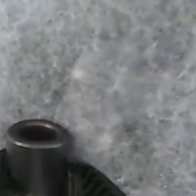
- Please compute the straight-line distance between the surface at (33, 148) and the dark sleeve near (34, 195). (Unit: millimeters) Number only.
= 16
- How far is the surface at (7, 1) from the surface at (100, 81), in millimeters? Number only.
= 36
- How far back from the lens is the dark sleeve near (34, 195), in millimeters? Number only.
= 109
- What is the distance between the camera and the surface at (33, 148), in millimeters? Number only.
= 103
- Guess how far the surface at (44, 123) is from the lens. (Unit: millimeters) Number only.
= 115
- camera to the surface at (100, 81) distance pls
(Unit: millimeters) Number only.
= 115
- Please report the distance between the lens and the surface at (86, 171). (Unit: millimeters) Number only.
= 115
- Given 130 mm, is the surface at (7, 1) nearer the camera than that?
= yes
